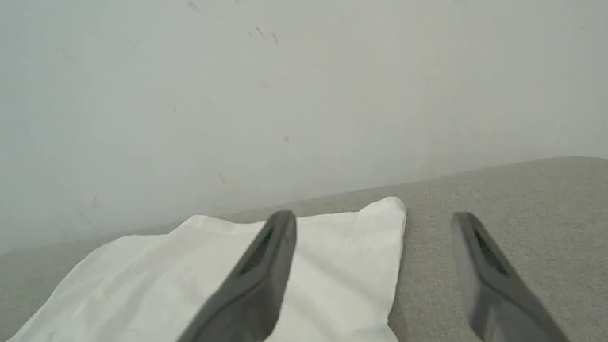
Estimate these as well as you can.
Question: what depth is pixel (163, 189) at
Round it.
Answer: 71cm

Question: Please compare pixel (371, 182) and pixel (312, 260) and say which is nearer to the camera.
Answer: pixel (312, 260)

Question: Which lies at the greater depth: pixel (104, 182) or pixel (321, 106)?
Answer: pixel (104, 182)

